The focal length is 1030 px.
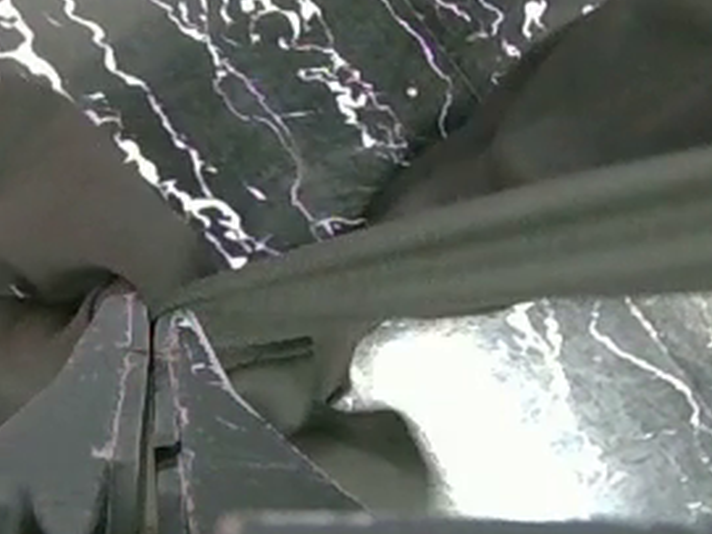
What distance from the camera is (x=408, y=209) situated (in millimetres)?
541

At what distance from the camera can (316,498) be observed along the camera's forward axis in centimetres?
7.9

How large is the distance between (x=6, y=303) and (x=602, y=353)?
0.32m

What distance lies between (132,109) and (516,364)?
24.7 centimetres

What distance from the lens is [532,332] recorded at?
0.57m

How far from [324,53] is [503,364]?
193 mm

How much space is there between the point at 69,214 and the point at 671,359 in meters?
0.33

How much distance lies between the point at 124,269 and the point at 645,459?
0.939ft

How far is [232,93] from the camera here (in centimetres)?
56.2

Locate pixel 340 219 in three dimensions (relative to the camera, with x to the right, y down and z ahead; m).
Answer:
(-0.010, -0.026, 0.562)

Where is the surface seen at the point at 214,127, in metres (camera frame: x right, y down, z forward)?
(-0.078, -0.077, 0.558)

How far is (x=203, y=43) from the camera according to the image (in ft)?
1.84

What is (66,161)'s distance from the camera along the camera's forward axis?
532mm

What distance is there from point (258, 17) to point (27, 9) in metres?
0.13

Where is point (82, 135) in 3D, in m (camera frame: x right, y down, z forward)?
(-0.149, -0.072, 0.541)

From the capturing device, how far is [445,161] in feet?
1.75

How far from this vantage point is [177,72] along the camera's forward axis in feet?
1.83

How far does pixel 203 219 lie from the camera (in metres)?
0.55
